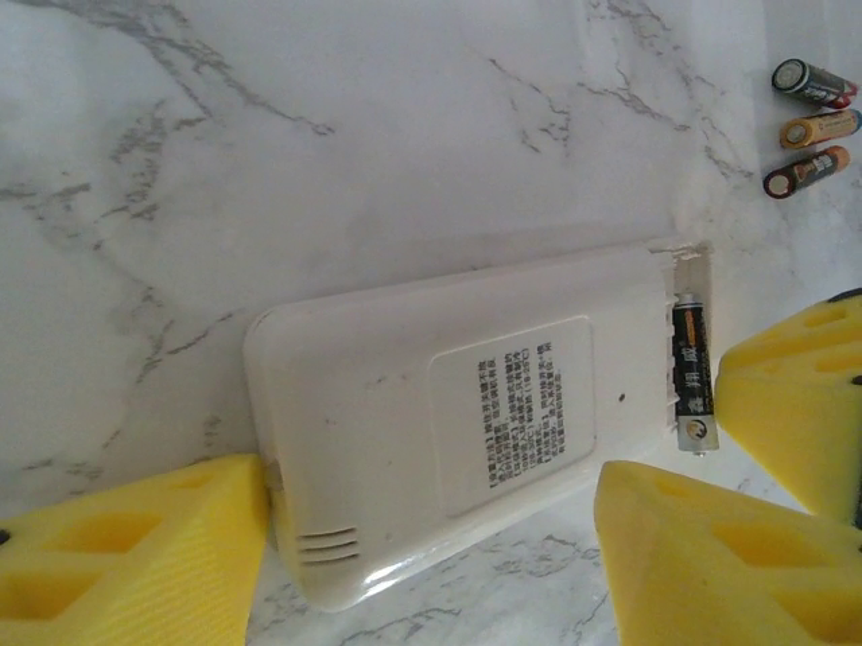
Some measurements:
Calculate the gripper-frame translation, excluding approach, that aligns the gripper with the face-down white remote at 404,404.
left 0.005 metres and up 0.017 metres

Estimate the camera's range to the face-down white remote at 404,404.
0.089 metres

